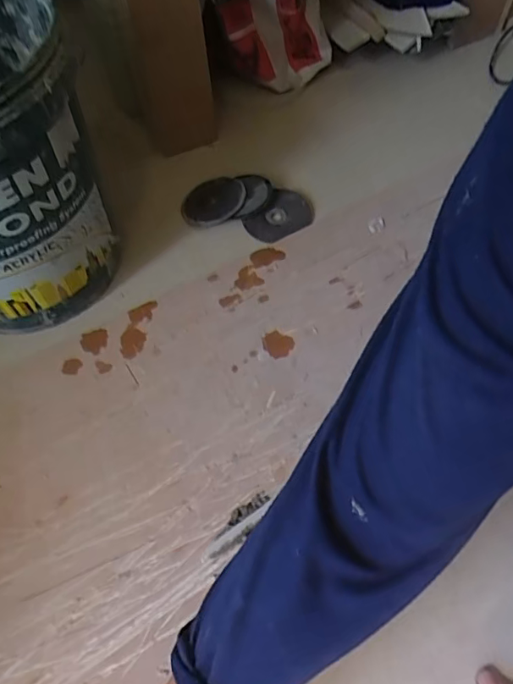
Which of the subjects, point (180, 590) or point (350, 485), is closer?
point (350, 485)

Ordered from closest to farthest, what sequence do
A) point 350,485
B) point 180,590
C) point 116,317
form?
point 350,485
point 180,590
point 116,317

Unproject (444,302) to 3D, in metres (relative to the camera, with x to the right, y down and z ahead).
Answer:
(0.081, -0.017, 0.221)

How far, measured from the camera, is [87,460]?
0.593 meters

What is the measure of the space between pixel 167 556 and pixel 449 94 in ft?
3.265

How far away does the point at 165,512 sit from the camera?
1.825 feet

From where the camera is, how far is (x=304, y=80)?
0.977 meters

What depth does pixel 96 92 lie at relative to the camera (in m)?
0.918

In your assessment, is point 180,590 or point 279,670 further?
point 180,590

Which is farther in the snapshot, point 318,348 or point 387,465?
point 318,348

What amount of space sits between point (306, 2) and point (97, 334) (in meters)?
0.636

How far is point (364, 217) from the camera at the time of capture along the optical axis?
76.7 cm

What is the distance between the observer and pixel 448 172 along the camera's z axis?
2.672 feet

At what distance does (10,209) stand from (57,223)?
6.0cm

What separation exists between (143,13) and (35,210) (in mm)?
300

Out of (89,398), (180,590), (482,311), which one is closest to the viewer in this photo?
(482,311)

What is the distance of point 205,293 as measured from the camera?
705 millimetres

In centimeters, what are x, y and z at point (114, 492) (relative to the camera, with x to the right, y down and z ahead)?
(-15.7, 16.6, 57.0)

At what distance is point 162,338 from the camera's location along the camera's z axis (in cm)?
66.6

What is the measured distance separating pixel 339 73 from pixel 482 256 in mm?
869

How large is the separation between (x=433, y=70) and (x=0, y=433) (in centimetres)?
98.8

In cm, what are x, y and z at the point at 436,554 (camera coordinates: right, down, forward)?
(10.1, 12.0, 29.0)

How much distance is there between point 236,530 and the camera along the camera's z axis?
1.705ft
